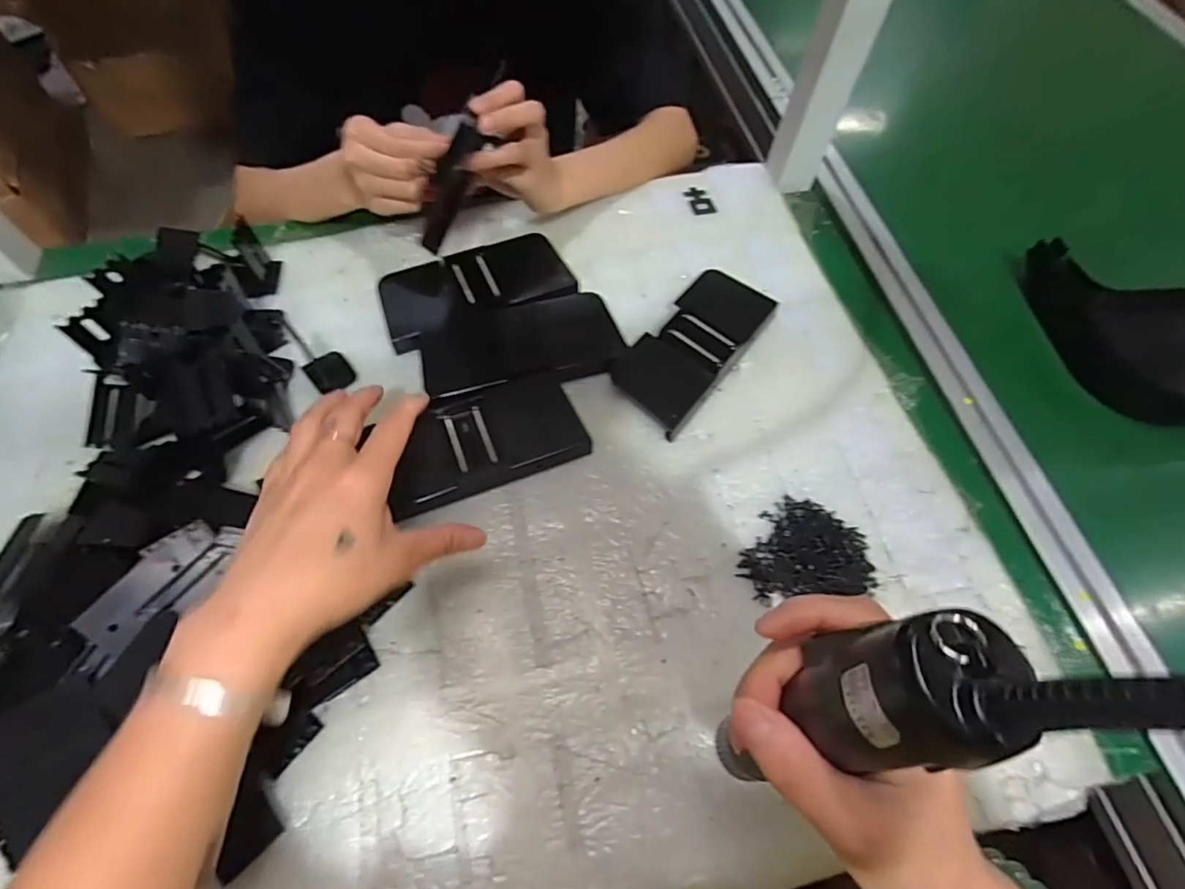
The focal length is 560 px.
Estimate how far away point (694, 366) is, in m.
0.454
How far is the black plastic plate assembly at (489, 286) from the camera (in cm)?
48.7
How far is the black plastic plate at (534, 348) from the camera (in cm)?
45.6
